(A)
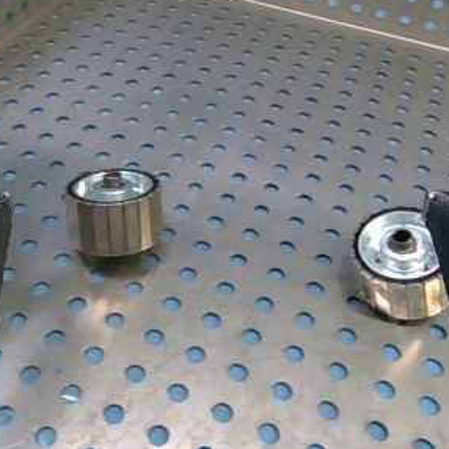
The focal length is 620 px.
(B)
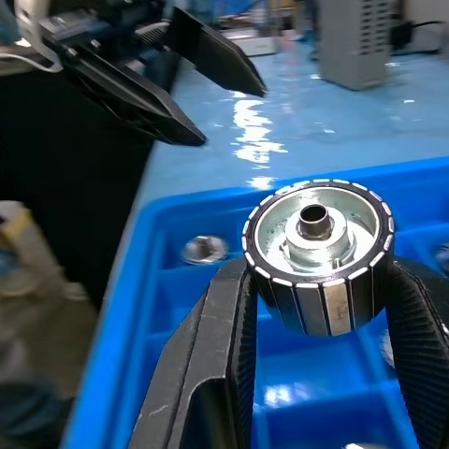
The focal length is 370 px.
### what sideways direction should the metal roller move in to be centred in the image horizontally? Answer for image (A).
Right.

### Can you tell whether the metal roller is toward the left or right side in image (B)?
Right.

